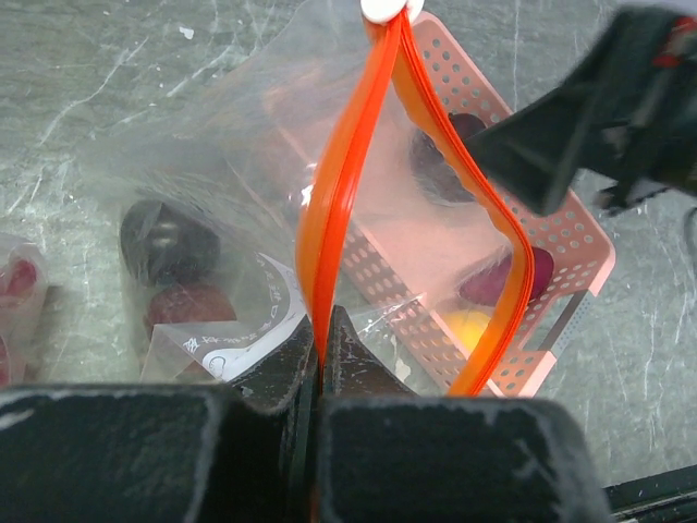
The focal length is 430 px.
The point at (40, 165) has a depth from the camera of 301 mm.
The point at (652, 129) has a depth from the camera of 207 mm.
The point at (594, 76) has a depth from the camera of 198 mm.
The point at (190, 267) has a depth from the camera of 335 mm.
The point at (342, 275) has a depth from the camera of 370 mm.
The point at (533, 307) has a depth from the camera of 404 mm.
